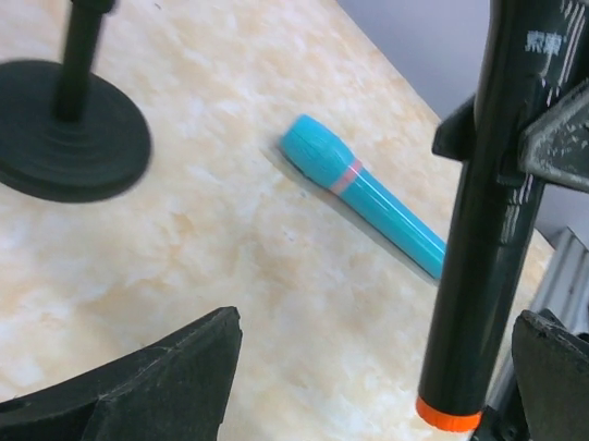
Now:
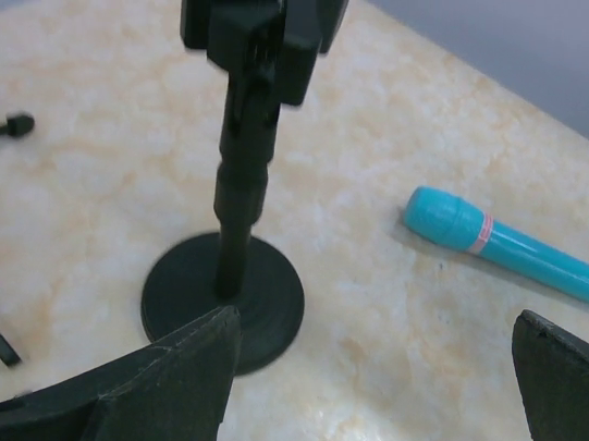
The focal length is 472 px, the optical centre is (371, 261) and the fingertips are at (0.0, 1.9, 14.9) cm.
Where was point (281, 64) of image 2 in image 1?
out of view
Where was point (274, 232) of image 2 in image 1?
[145, 102]
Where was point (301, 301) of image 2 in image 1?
[146, 161]
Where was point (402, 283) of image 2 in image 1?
[258, 193]
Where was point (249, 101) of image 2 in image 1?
out of view
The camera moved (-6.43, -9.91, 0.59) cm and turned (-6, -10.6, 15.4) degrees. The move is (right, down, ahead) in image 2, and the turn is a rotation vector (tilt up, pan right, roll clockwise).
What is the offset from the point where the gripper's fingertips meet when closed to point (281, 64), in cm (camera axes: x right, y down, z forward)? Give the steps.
Same point in image 1: out of view, so can't triangulate
Depth by eye ≈ 15.9 cm
Right of the camera = (x − centre x) × depth ÷ focal length = (281 − 371) × 15.9 ÷ 472 = -3.0 cm
Down from the camera = (y − centre y) × depth ÷ focal length = (64 − 261) × 15.9 ÷ 472 = -6.6 cm
Offset = (right, down, depth) − fingertips = (-3.0, -6.6, 15.9) − (0.0, 1.9, 14.9) = (-3.0, -8.5, 1.0) cm
Would closing now pinch that exact spot? no
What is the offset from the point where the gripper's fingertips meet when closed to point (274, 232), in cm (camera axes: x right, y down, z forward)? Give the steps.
Same point in image 1: (145, 102)
Lens distortion: small
With the camera's turn undone = (145, 102) rotated by (6, 10.6, -15.4) degrees = (200, 113)
Shift in y = 113 − 232 = -119 px
Pixels from centre = 113 − 261 = -148 px
Depth = (focal length × move down − pixels from centre × move ahead) ÷ shift = (472 × (-9.91) − (-148) × 0.59) ÷ (-119) = (-4677.52 − (-87.32)) ÷ (-119) = -4590.2 ÷ (-119) = 38.6 cm
Right of the camera = (x − centre x) × depth ÷ focal length = (274 − 371) × 38.6 ÷ 472 = -7.9 cm
Down from the camera = (y − centre y) × depth ÷ focal length = (232 − 261) × 38.6 ÷ 472 = -2.4 cm
Offset = (right, down, depth) − fingertips = (-7.9, -2.4, 38.6) − (0.0, 1.9, 14.9) = (-7.9, -4.3, 23.7) cm
Would closing now pinch that exact spot? no
